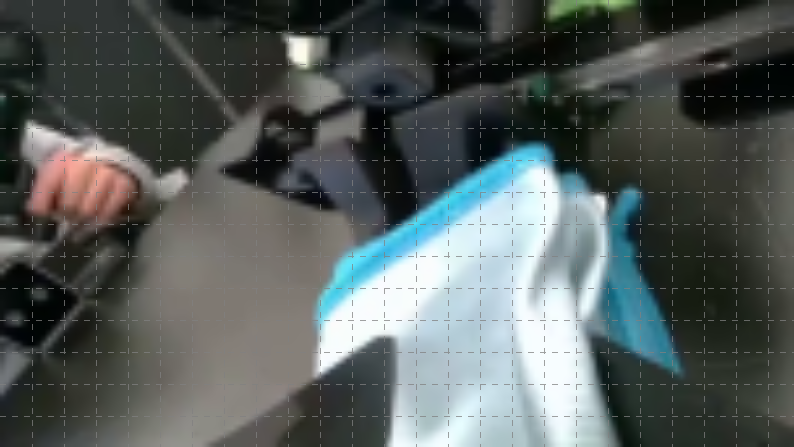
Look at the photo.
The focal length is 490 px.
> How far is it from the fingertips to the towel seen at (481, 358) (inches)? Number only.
0.3
